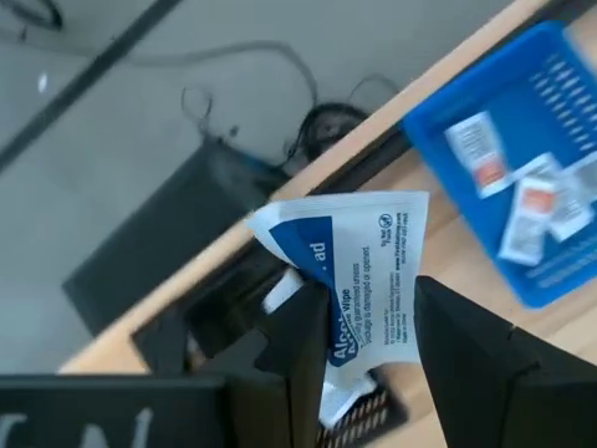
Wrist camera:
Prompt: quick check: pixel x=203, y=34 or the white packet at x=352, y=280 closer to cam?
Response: the white packet at x=352, y=280

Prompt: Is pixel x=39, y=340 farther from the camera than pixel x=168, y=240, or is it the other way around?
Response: pixel x=39, y=340

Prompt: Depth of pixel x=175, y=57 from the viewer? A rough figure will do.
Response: 4 feet

